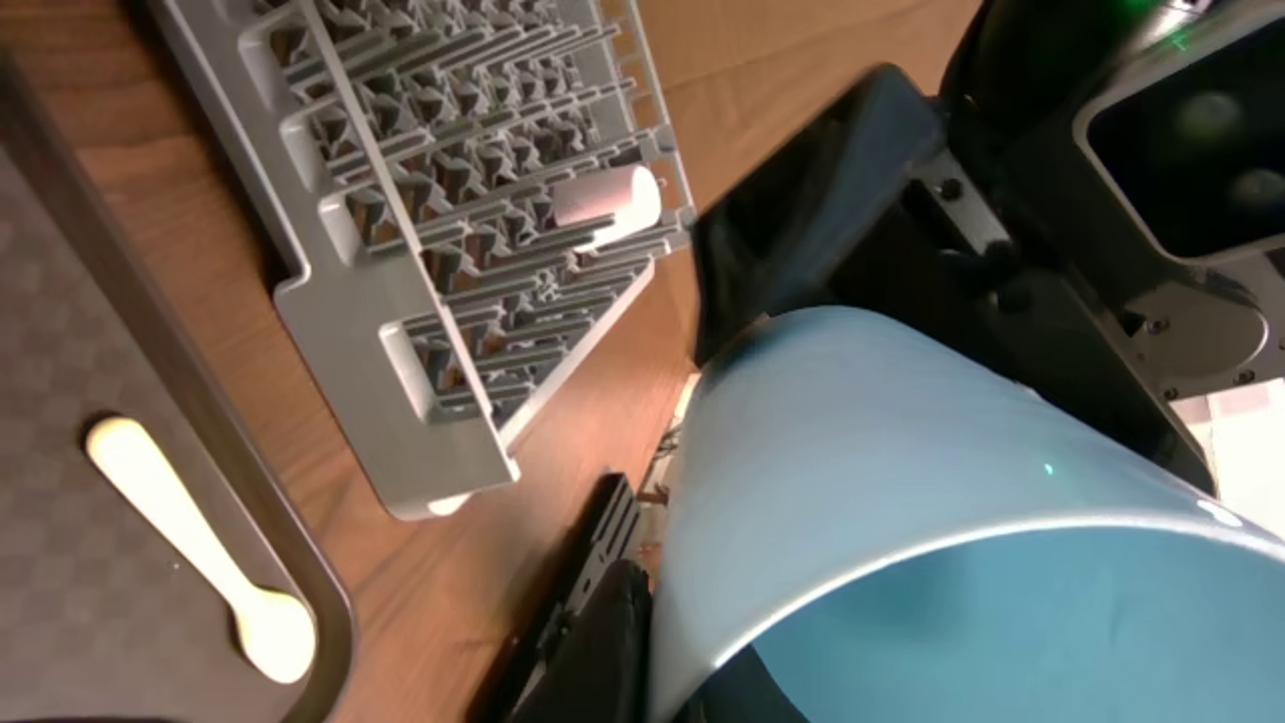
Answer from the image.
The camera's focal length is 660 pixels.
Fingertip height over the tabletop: 11.1 in
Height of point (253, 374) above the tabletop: 0.0 in
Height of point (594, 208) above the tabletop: 2.8 in
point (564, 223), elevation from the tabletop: 1.6 in
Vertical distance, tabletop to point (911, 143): 12.9 in
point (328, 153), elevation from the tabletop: 2.9 in
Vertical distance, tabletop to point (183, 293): 0.0 in
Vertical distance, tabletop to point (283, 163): 2.0 in
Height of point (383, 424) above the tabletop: 1.4 in
